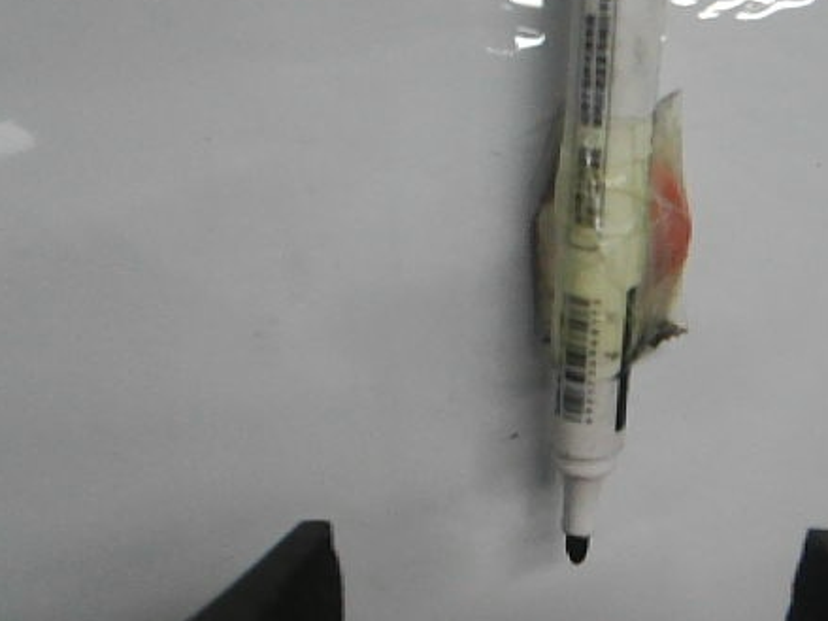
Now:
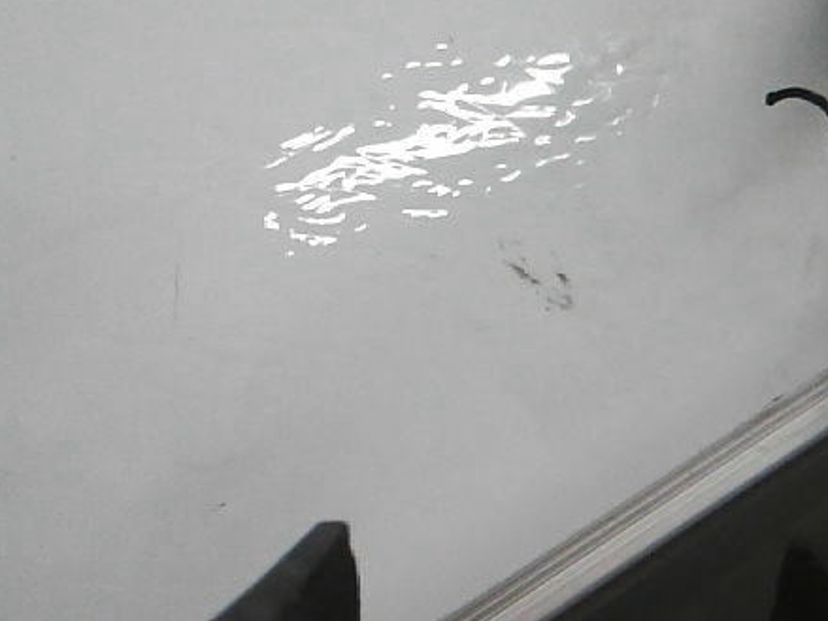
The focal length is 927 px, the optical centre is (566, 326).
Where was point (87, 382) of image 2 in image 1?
[405, 240]
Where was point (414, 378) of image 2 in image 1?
[799, 348]
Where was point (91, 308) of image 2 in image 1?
[437, 142]
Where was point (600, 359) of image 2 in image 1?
out of view
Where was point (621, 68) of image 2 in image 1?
out of view
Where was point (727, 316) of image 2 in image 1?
out of view
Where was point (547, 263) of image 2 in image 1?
out of view
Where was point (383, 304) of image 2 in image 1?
[799, 240]
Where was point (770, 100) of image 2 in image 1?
out of view
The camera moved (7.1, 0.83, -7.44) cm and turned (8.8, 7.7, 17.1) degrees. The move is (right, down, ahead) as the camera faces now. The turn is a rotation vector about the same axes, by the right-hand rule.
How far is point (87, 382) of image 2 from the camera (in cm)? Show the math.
In image 1: (405, 240)
Lens distortion: small
Corrected for the turn = (405, 240) rotated by (-8.8, -7.7, -17.1) degrees = (276, 452)
Shift in x = 276 - 87 = 189 px
Pixels from centre = 276 - 566 = -290 px
Depth = (focal length * move right - pixels from centre * move ahead) / shift = (927 * 7.1 - (-290) * (-7.44)) / 189 = (6581.7 - 2157.6) / 189 = 4424.1 / 189 = 23.4 cm
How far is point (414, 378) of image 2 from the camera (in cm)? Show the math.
In image 1: (799, 348)
Lens distortion: small
Corrected for the turn = (799, 348) rotated by (-8.8, -7.7, -17.1) degrees = (691, 437)
Shift in x = 691 - 414 = 277 px
Pixels from centre = 691 - 566 = 125 px
Depth = (focal length * move right - pixels from centre * move ahead) / shift = (927 * 7.1 - 125 * (-7.44)) / 277 = (6581.7 - (-930)) / 277 = 7511.7 / 277 = 27.1 cm
